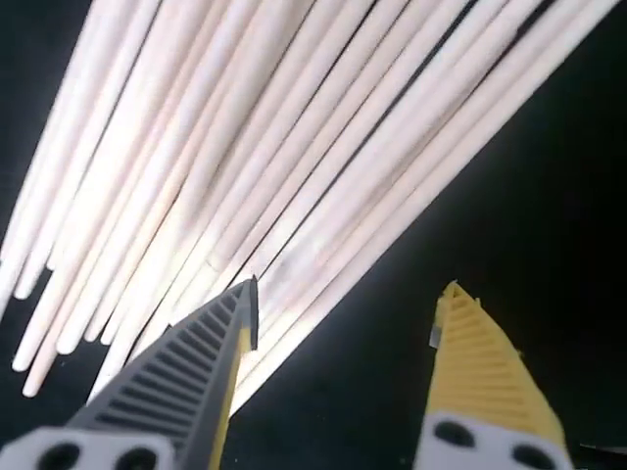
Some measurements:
The point at [487, 214] has a depth from the camera of 134 millimeters.
The range from the camera to the point at [62, 102] is 130 millimeters.
Relative to the camera, the point at [299, 184] sits at a depth of 134 millimeters.
The point at [551, 352] appears at a camera distance of 147 millimeters.
In camera coordinates, the point at [361, 203] has a depth of 134 millimeters.
From the lens, the point at [563, 161] is about 127 millimeters away.
